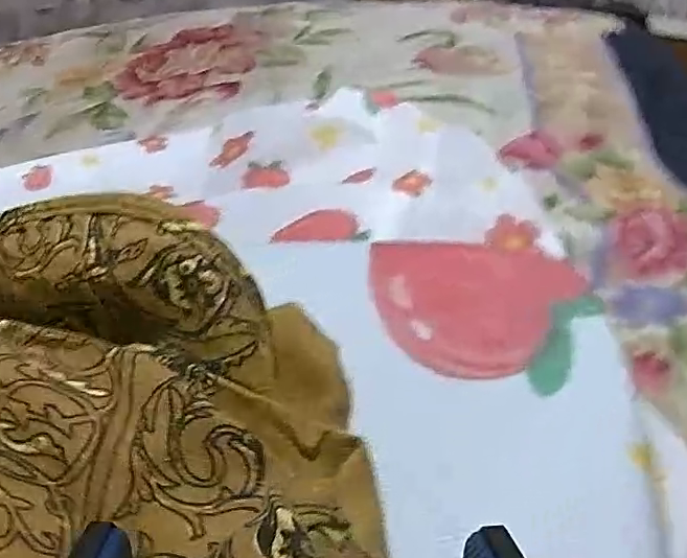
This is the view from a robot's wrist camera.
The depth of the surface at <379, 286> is 0.27 m.
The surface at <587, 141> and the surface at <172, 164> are 0.52 m apart.
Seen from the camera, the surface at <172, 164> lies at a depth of 0.72 m.
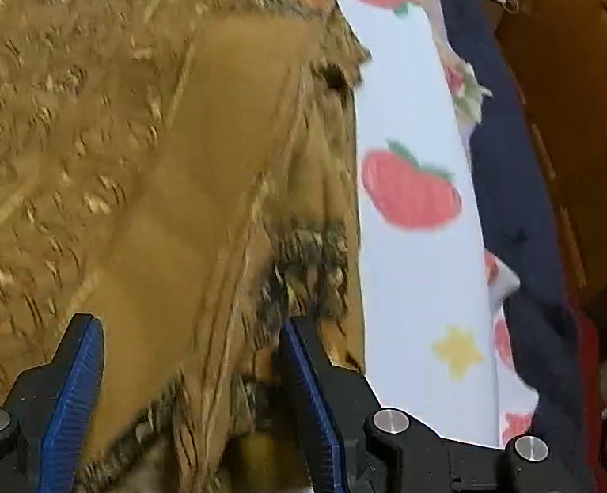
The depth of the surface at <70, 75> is 0.18 m.
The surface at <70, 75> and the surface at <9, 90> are 0.03 m apart.
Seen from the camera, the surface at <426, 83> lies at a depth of 0.27 m.
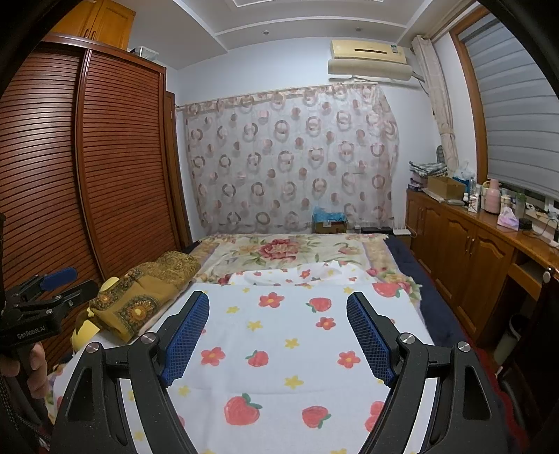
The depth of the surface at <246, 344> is 0.32 m.
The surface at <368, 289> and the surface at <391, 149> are 1.88 m apart.
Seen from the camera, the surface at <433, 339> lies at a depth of 0.50 m.
